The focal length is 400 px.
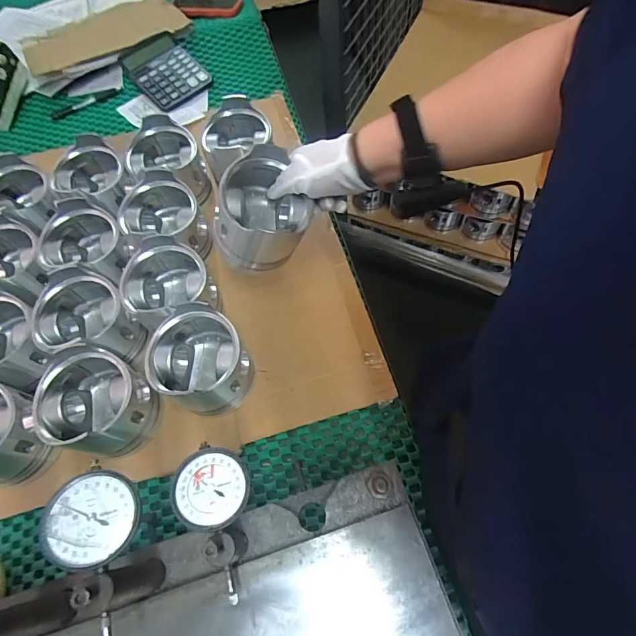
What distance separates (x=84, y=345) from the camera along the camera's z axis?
43.6cm

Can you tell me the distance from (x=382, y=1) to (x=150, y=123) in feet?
2.860

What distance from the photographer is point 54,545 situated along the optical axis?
0.788 ft

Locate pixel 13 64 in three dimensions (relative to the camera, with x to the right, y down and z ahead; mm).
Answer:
(-582, -485, 768)

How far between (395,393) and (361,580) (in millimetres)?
226

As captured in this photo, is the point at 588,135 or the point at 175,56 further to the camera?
the point at 175,56

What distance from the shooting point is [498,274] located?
4.029ft

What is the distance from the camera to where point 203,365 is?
19.61 inches

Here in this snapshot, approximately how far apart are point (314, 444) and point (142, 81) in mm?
758

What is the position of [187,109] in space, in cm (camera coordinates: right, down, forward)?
(-24.7, -39.4, 76.3)

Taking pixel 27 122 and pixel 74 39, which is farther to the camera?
pixel 74 39

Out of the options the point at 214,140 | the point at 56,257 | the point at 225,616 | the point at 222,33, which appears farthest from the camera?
the point at 222,33

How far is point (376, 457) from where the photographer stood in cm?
47.3

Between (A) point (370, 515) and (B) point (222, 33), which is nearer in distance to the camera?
(A) point (370, 515)

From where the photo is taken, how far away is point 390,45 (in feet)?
4.250

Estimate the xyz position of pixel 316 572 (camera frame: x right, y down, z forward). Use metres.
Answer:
(-0.001, 0.194, 0.307)

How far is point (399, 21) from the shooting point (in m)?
1.311

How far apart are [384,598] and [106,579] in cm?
19.2

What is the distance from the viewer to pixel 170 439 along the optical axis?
494mm

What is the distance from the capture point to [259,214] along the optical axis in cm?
49.7

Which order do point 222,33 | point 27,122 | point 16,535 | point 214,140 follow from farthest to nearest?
1. point 222,33
2. point 27,122
3. point 214,140
4. point 16,535

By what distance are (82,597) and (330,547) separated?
0.168 metres

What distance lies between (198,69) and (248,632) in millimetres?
897
